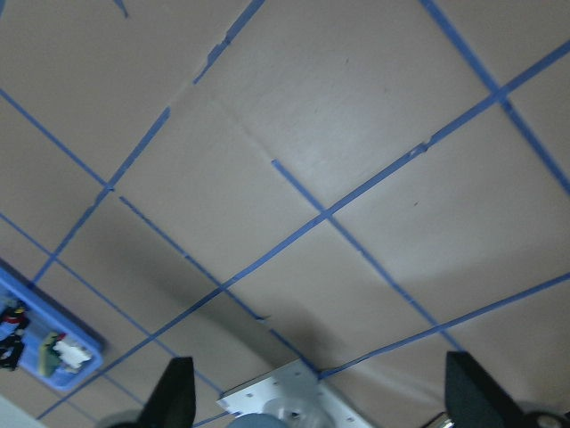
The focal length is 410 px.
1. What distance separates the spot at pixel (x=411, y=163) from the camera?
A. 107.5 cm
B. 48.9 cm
B.
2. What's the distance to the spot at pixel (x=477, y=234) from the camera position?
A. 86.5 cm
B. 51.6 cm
B.
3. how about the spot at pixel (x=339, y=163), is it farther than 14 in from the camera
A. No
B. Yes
B.
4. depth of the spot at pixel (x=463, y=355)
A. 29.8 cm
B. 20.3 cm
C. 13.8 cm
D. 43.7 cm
C.
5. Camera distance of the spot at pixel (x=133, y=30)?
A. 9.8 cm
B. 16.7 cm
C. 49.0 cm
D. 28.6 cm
C.
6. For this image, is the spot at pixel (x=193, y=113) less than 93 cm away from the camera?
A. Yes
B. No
A.
